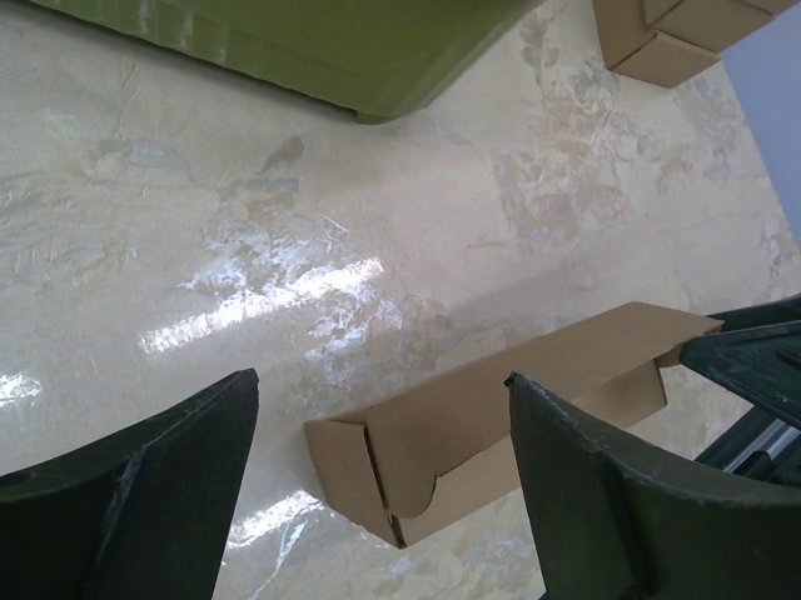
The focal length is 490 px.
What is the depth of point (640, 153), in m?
0.455
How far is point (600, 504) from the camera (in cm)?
8.1
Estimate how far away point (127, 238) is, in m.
0.252
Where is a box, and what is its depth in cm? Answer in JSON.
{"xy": [409, 463], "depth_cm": 17.4}
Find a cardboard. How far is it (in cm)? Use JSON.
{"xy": [714, 25], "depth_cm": 40.8}
